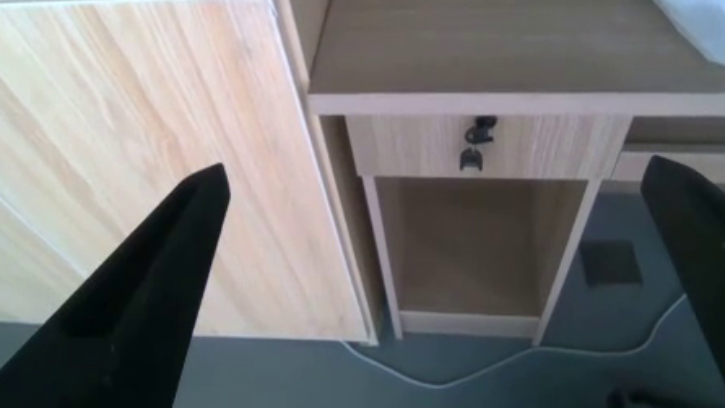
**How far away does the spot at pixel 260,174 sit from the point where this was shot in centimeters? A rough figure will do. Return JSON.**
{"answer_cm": 55}

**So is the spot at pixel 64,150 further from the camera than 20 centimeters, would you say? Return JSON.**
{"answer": true}

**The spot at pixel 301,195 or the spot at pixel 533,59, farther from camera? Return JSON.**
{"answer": "spot at pixel 301,195"}

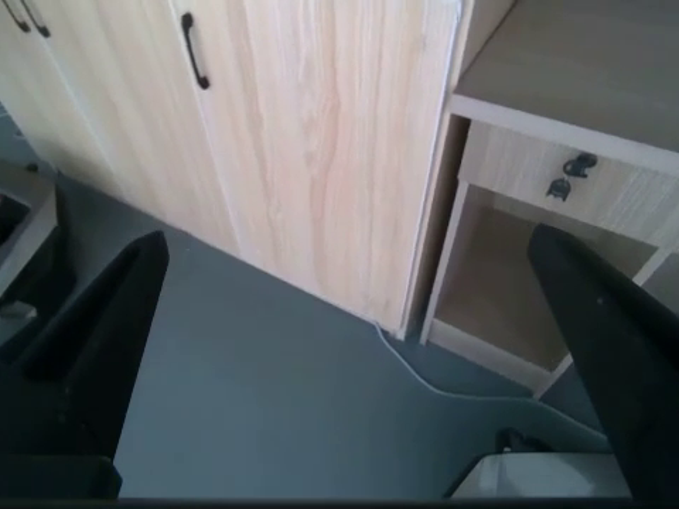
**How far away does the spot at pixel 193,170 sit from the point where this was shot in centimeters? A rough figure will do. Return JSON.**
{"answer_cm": 87}

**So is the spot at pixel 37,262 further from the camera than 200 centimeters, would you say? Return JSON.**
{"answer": false}

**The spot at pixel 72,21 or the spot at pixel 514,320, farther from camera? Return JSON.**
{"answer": "spot at pixel 514,320"}

